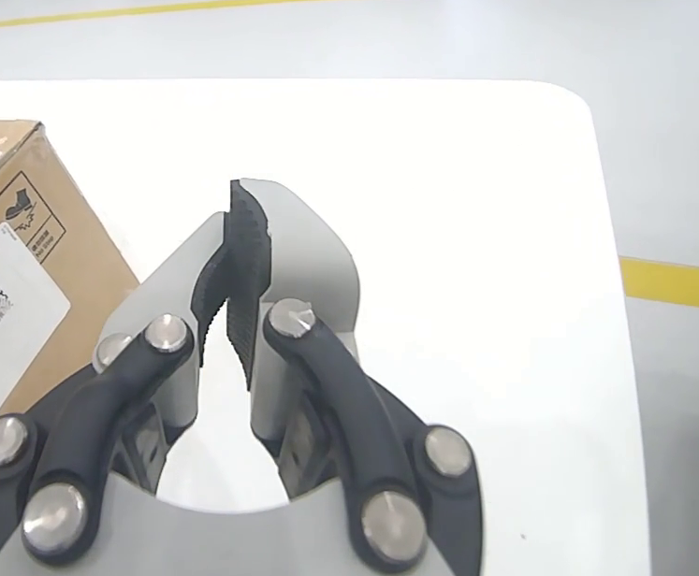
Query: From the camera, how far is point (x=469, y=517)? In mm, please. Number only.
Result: 75
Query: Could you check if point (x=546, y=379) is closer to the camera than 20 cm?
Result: Nope
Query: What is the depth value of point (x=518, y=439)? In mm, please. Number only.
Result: 276
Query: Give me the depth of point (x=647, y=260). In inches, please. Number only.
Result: 42.9
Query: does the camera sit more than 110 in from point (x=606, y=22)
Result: Nope
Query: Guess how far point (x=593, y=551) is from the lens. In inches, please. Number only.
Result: 9.7
